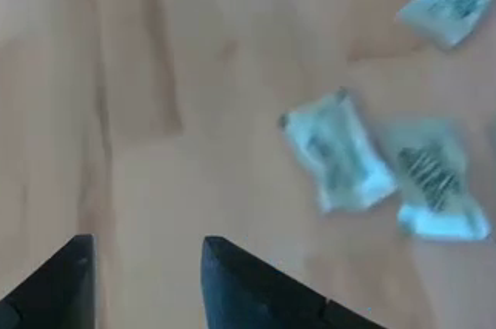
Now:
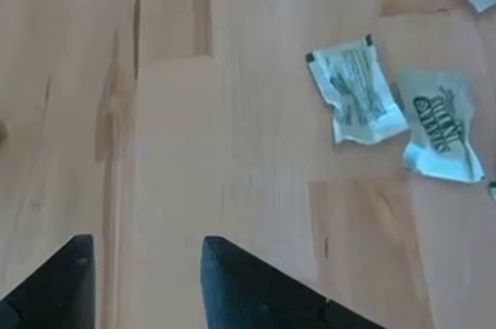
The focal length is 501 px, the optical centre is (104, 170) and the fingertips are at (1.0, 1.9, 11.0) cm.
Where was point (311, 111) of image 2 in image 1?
[293, 181]
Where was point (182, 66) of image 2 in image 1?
[155, 148]
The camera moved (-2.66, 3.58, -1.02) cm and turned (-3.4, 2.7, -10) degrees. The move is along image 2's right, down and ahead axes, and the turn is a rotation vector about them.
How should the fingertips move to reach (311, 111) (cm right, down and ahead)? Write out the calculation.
In image 1: (293, 181)
Lens distortion: small
Corrected for the turn = (293, 181) rotated by (3.4, -2.7, 10) degrees = (264, 182)
Parallax in y = 182 - 111 = 71 px
Pixels from centre = 182 - 170 = 12 px
Depth = (focal length · move down - pixels from centre · move ahead) / parallax = (501 · 3.58 - 12 · (-1.02)) / 71 = (1793.58 - (-12.24)) / 71 = 1805.82 / 71 = 25.4 cm
Right of the camera = (x - centre x) · depth / focal length = (311 - 104) · 25.4 / 501 = 10.5 cm
Down from the camera = (y - centre y) · depth / focal length = (111 - 170) · 25.4 / 501 = -3.0 cm
From the fingertips = (right, down, depth) - fingertips = (10.5, -3.0, 25.4) - (1.0, 1.9, 11.0) = (9.5, -4.9, 14.4) cm
Would the fingertips close on that exact spot? no
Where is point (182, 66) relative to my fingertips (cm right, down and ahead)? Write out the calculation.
In image 1: (155, 148)
Lens distortion: small
Corrected for the turn = (155, 148) rotated by (3.4, -2.7, 10) degrees = (137, 126)
Parallax in y = 126 - 66 = 60 px
Pixels from centre = 126 - 170 = -44 px
Depth = (focal length · move down - pixels from centre · move ahead) / parallax = (501 · 3.58 - (-44) · (-1.02)) / 60 = (1793.58 - 44.88) / 60 = 1748.7 / 60 = 29.1 cm
Right of the camera = (x - centre x) · depth / focal length = (182 - 104) · 29.1 / 501 = 4.5 cm
Down from the camera = (y - centre y) · depth / focal length = (66 - 170) · 29.1 / 501 = -6.0 cm
From the fingertips = (right, down, depth) - fingertips = (4.5, -6.0, 29.1) - (1.0, 1.9, 11.0) = (3.5, -7.9, 18.1) cm
Would the fingertips close on that exact spot? no
